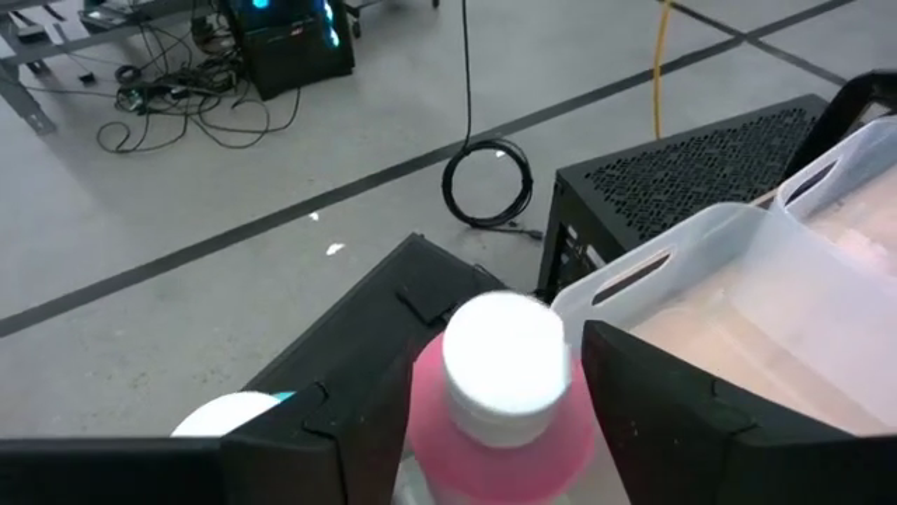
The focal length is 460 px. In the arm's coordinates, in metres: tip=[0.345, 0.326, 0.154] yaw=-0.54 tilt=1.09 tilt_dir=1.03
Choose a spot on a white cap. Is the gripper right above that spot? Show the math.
White cap: at (506, 351)
Spot straight below the gripper: (494, 336)
Gap right in the picture ≈ 0.001 m
Gap up in the picture ≈ -0.013 m
Picture right, in the arm's axes = (cos(yaw), sin(yaw)) = (cos(-0.54), sin(-0.54)) = (0.858, -0.514)
Picture up, in the arm's axes = (-sin(yaw), cos(yaw)) = (0.514, 0.858)
Move = gap right · picture right + gap up · picture up = 0.001 · (0.858, -0.514) + (-0.013) · (0.514, 0.858) = (-0.006, -0.012) m
Goal = tip + move = (0.345, 0.326) + (-0.006, -0.012) = (0.339, 0.314) m
Distance to move = √((-0.006)² + (-0.012)²) = 0.013 m
Lined up (within 0.02 m)? 0.013 < 0.02, so yes
